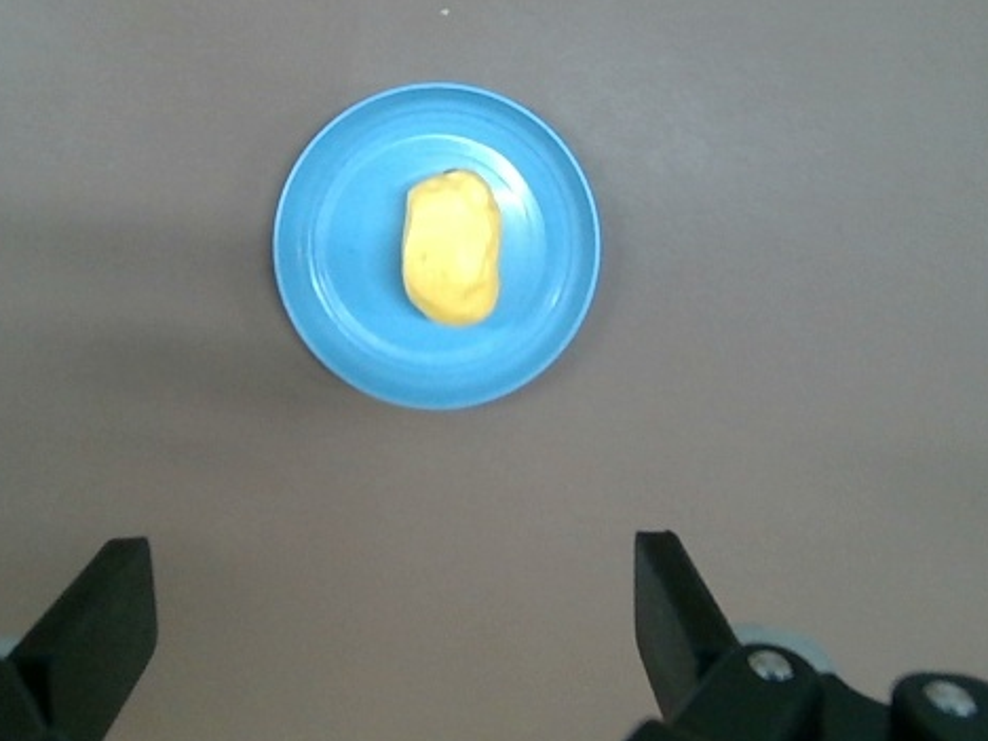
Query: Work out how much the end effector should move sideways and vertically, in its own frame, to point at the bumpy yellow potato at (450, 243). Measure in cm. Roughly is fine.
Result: The sideways and vertical offset from the gripper's axis to the bumpy yellow potato at (450, 243) is 1 cm right and 3 cm up.
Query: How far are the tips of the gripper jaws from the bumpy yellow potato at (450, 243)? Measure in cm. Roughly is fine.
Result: From the fingertips, the distance to the bumpy yellow potato at (450, 243) comes to 31 cm.
